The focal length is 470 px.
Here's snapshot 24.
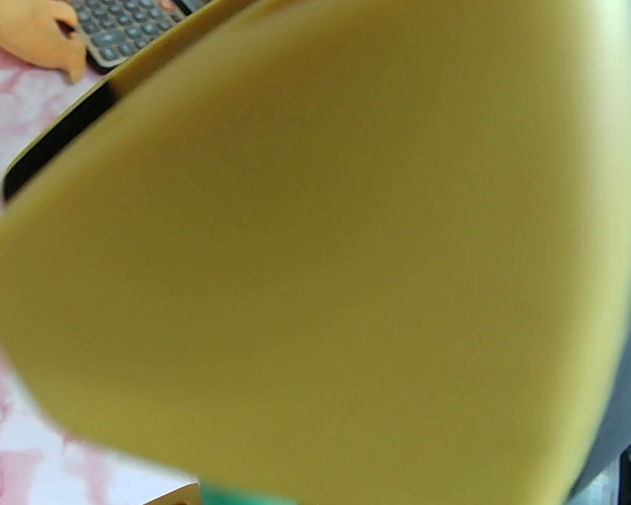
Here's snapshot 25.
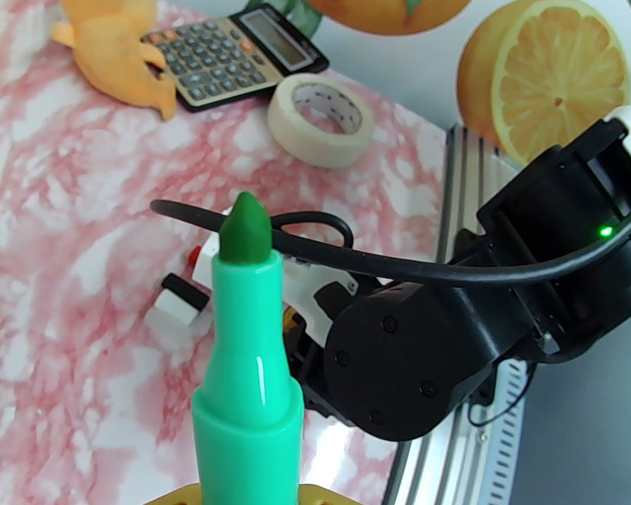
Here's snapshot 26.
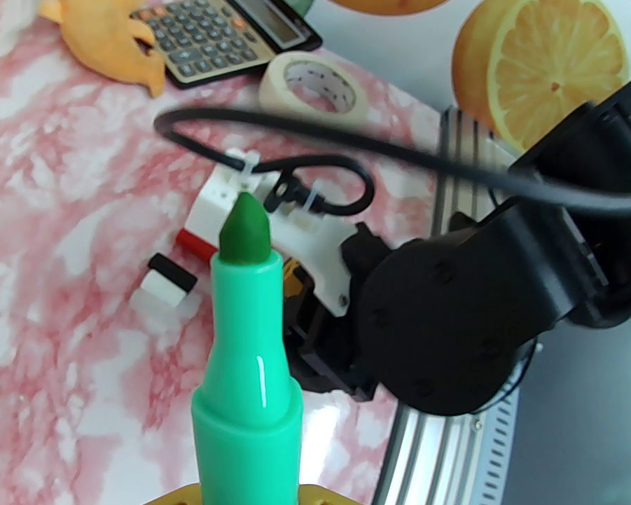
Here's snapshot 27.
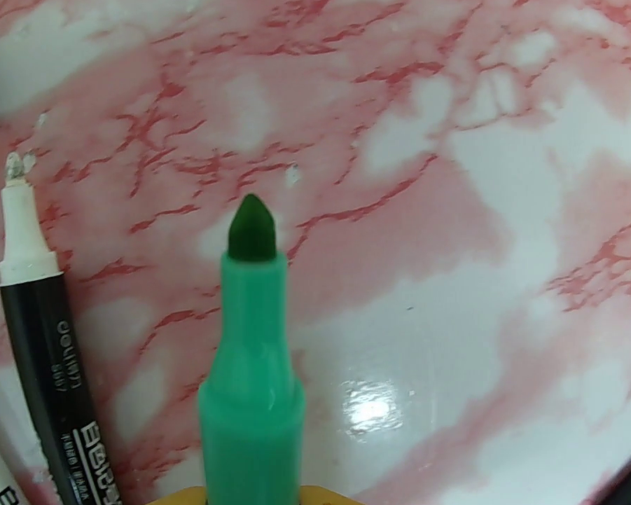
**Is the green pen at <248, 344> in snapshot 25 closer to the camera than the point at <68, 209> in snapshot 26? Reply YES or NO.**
YES

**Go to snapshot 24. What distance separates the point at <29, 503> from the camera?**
Approximately 21 cm

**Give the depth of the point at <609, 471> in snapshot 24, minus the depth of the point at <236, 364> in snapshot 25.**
51 cm

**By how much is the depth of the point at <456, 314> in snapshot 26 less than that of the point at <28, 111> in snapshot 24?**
20 cm

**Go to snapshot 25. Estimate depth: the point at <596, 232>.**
Approximately 17 cm

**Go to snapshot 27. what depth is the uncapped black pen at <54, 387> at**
Approximately 8 cm

